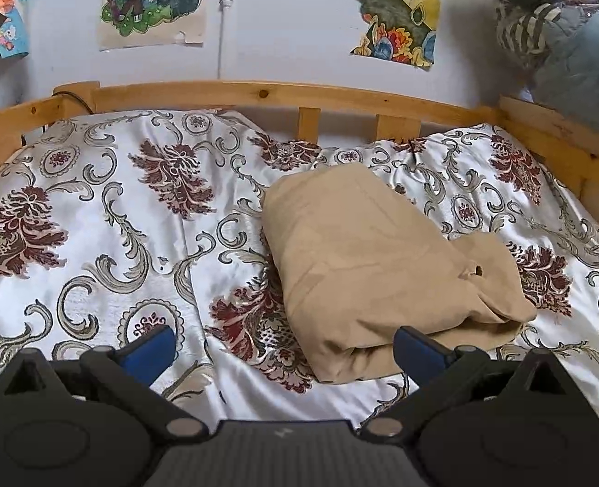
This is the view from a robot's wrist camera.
- Quick one: the spot at (262, 336) nearer the lens than the wooden bed rail near (236, 95)? Return a boolean.
- True
- the depth at the tan garment near (378, 277)?
- 34.0 cm.
- Camera distance of the floral satin bedspread near (98, 221)?
- 37.0 cm.
- Check: the spot at (367, 38) nearer than 40 cm to camera? Return a boolean.
- False
